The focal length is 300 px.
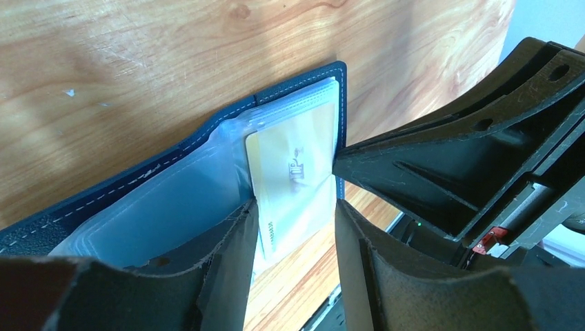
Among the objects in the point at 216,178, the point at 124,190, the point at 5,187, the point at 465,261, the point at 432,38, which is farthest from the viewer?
the point at 465,261

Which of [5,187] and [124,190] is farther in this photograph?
[124,190]

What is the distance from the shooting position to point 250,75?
0.417 feet

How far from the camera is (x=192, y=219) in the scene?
127mm

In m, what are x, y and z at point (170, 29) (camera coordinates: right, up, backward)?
(-0.042, 0.046, -0.097)

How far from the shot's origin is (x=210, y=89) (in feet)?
0.381

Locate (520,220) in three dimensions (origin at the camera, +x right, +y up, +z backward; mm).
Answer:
(110, -26, -146)

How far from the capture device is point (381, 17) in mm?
179

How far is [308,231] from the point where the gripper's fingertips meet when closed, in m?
0.052

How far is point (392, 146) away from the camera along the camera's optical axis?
0.158 meters

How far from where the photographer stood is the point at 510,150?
13.9cm

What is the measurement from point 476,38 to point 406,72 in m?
0.153

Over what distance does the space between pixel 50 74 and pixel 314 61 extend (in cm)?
10.8

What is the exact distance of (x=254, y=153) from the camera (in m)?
0.137

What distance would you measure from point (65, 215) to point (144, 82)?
0.050m

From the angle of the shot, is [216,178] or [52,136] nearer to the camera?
[52,136]

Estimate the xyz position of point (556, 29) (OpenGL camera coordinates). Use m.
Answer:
(0.341, 0.183, -0.390)

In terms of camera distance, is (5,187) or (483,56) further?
(483,56)

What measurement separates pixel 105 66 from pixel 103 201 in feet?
0.147

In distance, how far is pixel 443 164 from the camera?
0.513 feet

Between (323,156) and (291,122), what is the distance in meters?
0.036

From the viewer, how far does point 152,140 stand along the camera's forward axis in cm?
10.7

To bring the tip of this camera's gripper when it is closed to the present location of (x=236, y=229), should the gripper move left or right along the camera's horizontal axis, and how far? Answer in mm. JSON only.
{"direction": "left", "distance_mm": 19}

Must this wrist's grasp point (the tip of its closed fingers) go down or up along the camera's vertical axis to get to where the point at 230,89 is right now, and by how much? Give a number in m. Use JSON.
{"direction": "up", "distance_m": 0.050}

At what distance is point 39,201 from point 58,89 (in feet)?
0.113

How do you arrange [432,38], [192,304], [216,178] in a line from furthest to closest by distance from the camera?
[432,38] → [216,178] → [192,304]

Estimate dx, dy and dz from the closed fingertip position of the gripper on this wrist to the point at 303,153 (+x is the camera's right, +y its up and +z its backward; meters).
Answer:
(0.005, 0.025, -0.009)
